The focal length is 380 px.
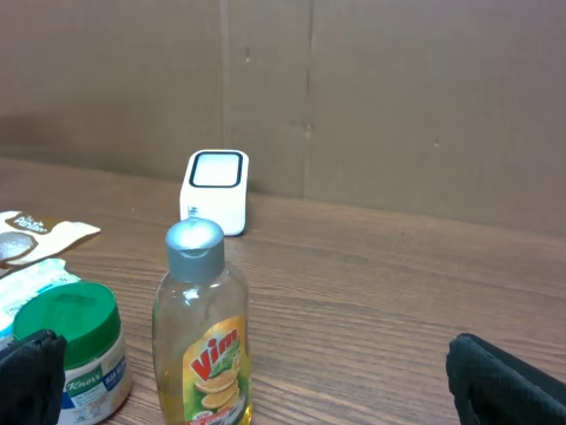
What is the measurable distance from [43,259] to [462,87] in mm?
584

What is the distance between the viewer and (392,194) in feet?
2.010

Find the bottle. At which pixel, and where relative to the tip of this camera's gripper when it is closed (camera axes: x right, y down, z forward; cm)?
(203, 325), offset (-3.9, 2.7, 11.2)

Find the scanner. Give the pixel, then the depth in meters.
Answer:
[216, 188], 0.521 meters

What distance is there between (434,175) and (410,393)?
1.189ft

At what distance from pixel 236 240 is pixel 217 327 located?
1.026 feet

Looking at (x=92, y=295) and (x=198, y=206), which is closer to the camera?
(x=92, y=295)

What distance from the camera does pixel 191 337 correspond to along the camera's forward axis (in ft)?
0.677

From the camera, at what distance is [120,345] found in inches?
10.57

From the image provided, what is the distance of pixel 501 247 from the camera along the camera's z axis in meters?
0.525

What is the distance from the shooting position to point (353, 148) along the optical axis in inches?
23.68

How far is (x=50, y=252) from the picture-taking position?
18.11 inches

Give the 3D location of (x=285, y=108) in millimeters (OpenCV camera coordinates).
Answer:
(4, -165, 606)

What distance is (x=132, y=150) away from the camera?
734mm

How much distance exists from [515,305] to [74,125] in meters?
0.803

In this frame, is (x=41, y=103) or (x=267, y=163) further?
(x=41, y=103)

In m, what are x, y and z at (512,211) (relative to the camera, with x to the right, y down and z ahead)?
(0.334, -0.001, 0.569)

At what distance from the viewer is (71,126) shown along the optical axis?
29.99 inches
